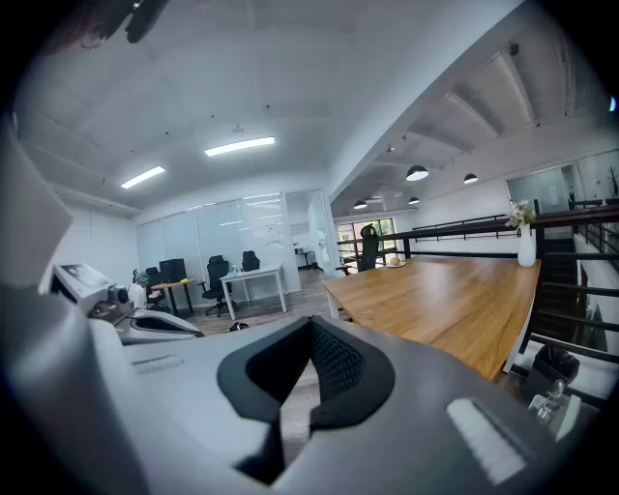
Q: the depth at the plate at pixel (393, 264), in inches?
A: ~41.5 in
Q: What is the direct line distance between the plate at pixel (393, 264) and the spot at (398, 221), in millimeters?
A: ~6662 mm
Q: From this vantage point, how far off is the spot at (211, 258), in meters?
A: ~2.816 m
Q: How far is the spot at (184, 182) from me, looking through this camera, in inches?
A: ~113.6 in
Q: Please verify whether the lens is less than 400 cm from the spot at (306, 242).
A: No
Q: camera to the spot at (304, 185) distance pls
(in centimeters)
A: ~340.2 cm
